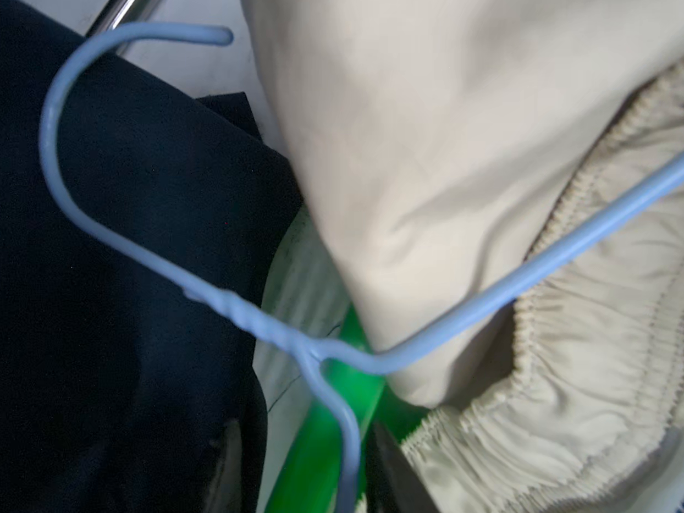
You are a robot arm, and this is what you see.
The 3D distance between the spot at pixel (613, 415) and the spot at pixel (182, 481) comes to 0.126 m.
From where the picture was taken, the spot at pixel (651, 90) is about 0.072 m away.
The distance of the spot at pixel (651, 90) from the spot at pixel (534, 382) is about 0.066 m.
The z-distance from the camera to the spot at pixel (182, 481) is 0.120 m.
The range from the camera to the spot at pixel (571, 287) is 0.102 m.
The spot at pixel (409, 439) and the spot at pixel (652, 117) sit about 0.110 m from each other.
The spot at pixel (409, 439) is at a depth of 0.137 m.
